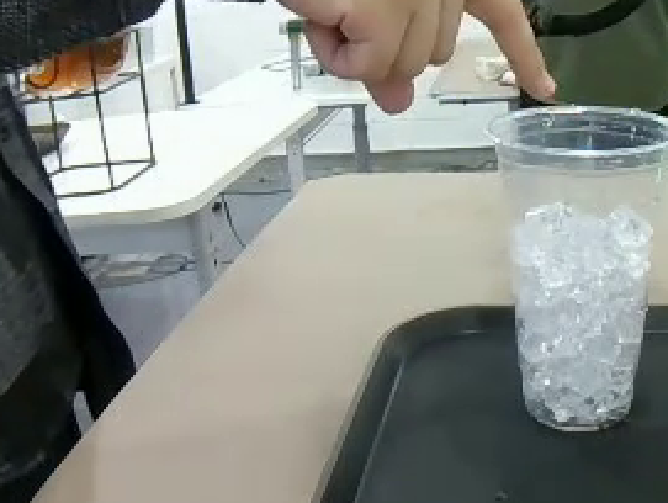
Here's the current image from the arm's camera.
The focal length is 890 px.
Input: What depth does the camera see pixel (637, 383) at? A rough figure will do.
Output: 18 in
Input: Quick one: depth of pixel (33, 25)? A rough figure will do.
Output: 12 in
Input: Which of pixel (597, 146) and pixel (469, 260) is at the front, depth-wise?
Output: Pixel (597, 146)
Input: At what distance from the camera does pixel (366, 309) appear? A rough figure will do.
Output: 24 in
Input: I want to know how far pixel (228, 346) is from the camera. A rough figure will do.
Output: 22 in
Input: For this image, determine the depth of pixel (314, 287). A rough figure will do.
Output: 25 in
